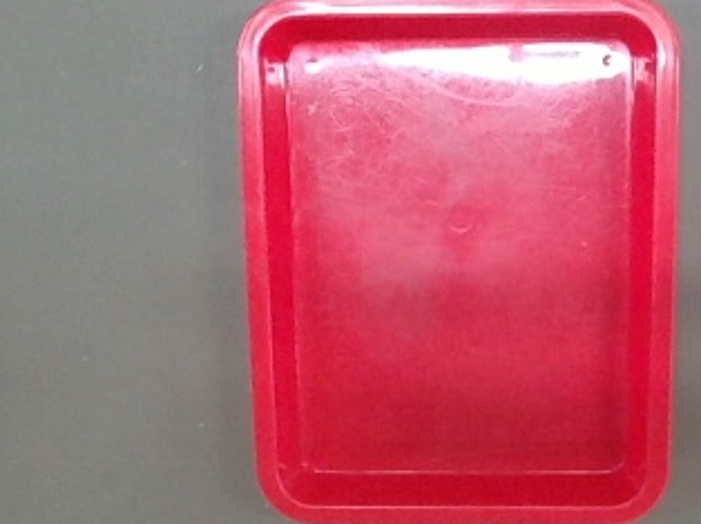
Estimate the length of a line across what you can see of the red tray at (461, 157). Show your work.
Real size ≈ 26.3 cm
Opposite edges: (248, 258), (673, 258)
Size in the image = 673 - 248 = 425 px
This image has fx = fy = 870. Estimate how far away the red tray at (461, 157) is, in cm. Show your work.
Distance from the camera = focal length · real size / size in the image = 870 · 26.3 / 425 = 53.8 cm
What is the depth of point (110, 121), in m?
0.555
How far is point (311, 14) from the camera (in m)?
0.516
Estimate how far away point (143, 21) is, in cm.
54.6
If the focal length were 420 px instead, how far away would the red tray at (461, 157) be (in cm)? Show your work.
Distance from the camera = focal length · real size / size in the image = 420 · 26.3 / 425 = 26.0 cm
